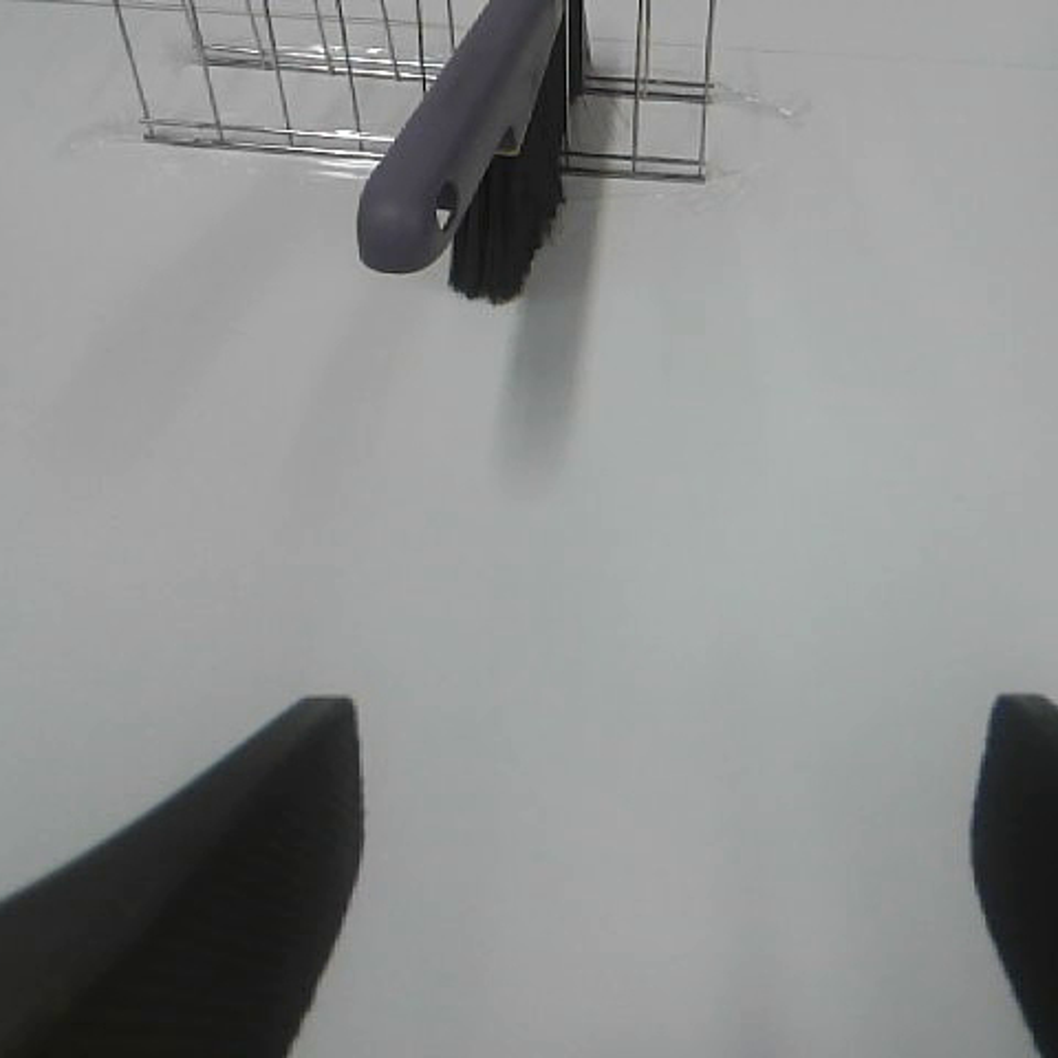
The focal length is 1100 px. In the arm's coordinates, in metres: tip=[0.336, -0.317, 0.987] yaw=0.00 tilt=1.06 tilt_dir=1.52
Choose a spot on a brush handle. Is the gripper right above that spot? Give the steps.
Brush handle: at (472, 115)
Spot straight below the gripper: below the picture
Gap right in the picture ≈ -0.054 m
Gap up in the picture ≈ 0.302 m
Picture right, in the arm's axes = (cos(yaw), sin(yaw)) = (cos(0.00), sin(0.00)) = (1.000, 0.000)
Picture up, in the arm's axes = (-sin(yaw), cos(yaw)) = (0.000, 1.000)
Move = gap right × picture right + gap up × picture up = -0.054 × (1.000, 0.000) + 0.302 × (0.000, 1.000) = (-0.054, 0.302) m
Goal = tip + move = (0.336, -0.317) + (-0.054, 0.302) = (0.282, -0.015) m
Length of the move = √((-0.054)² + 0.302²) = 0.307 m
Lined up (within 0.02 m)? 0.307 ≥ 0.02, so no
